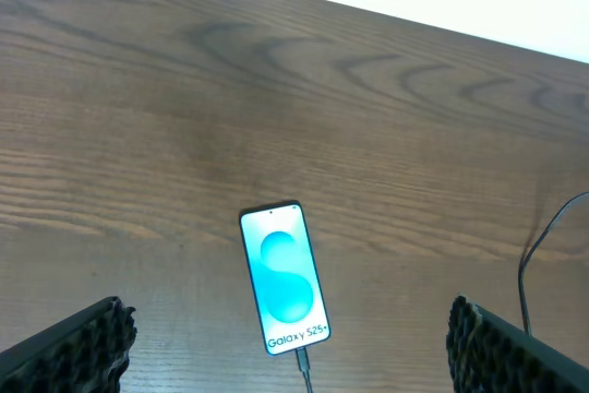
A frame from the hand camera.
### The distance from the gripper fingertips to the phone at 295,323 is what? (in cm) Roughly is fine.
31 cm

